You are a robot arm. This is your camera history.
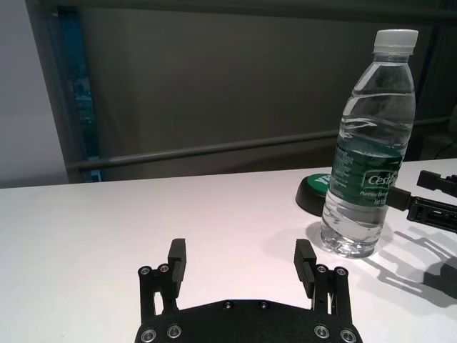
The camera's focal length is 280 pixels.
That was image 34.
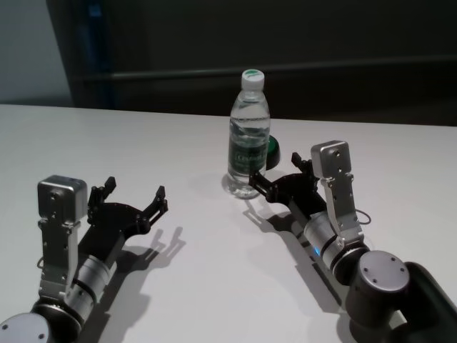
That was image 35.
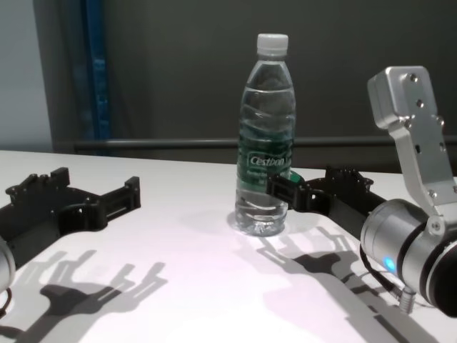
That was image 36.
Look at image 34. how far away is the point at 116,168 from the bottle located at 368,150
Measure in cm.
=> 79.9cm
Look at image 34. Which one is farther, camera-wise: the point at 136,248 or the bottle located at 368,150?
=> the point at 136,248
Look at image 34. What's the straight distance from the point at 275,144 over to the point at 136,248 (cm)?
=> 57.7cm
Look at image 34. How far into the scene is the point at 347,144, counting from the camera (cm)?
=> 27.9cm
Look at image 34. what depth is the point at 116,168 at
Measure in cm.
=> 90.0cm
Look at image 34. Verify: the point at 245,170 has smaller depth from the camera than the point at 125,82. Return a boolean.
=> false
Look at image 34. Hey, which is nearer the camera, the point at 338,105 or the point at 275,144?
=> the point at 275,144
